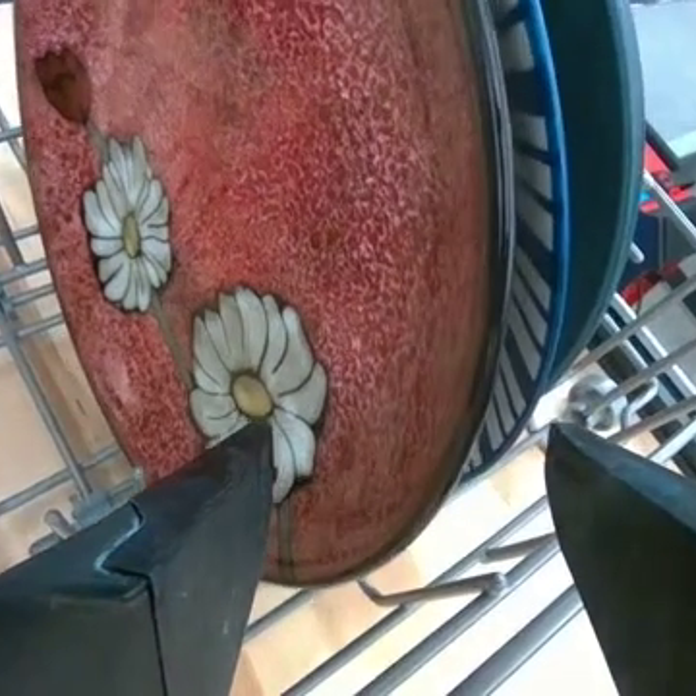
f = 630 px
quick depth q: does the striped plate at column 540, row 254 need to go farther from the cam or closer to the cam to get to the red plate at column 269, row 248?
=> farther
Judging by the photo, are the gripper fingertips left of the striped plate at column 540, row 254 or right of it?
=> left
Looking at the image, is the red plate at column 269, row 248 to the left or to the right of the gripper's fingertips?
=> left
